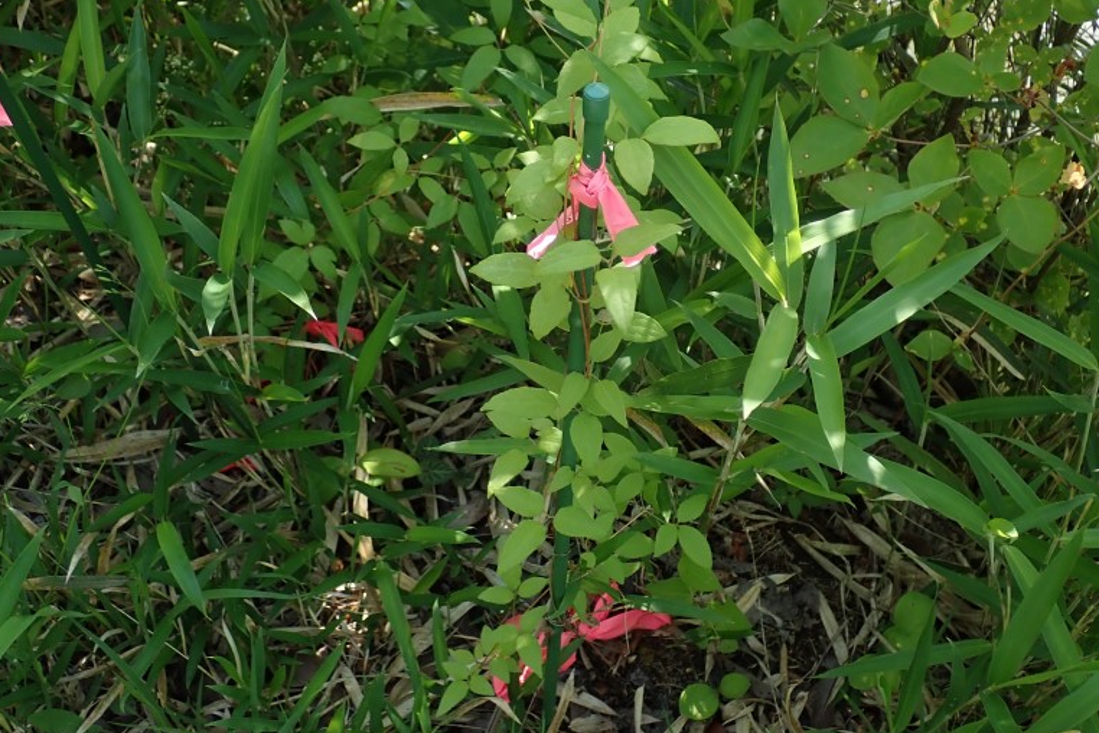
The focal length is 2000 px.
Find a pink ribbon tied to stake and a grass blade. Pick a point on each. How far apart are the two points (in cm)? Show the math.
Pink ribbon tied to stake: pixel (592, 198), depth ≈ 170.2 cm
Grass blade: pixel (697, 191), depth ≈ 178.1 cm
Difference in the image plane ≈ 9.4 cm
Depth difference = 178.1 - 170.2 = 7.9 cm
Distance = √(difference in the image plane² + depth difference²) = √(9.4² + 7.9²) = 12.3 cm
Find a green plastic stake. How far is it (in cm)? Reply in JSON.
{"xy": [574, 364], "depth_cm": 189.6}
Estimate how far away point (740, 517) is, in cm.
244.2
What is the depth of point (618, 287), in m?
1.664
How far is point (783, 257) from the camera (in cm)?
180.3
